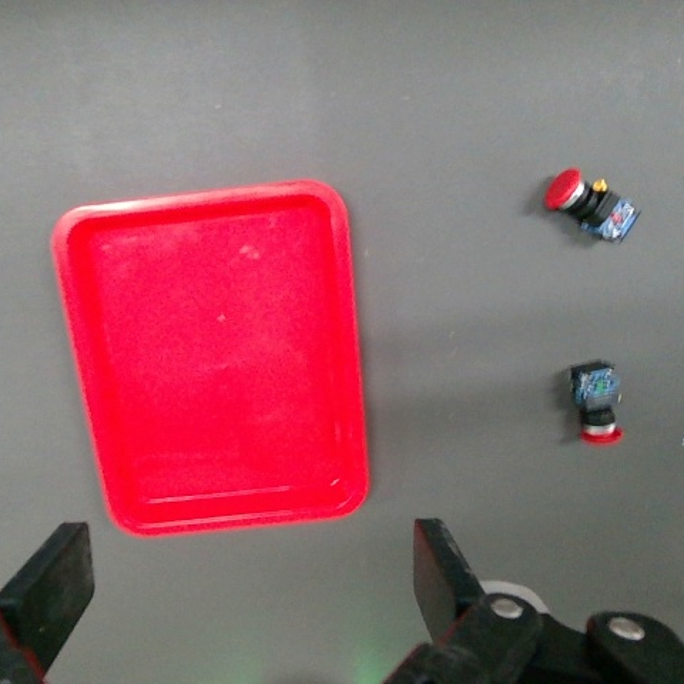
> Is the red tray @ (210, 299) on the gripper's line, within 4 cm? Reply YES or NO.
NO.
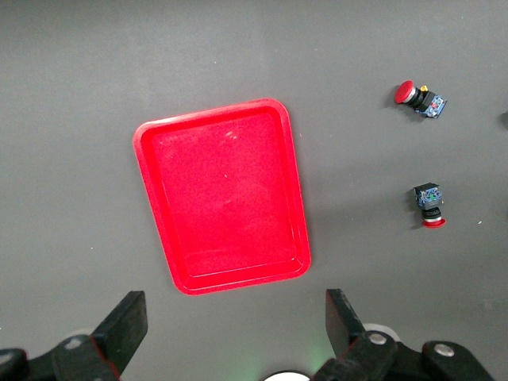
> Is the red tray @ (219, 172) on the gripper's line, within 4 cm? Reply YES or NO.
NO.
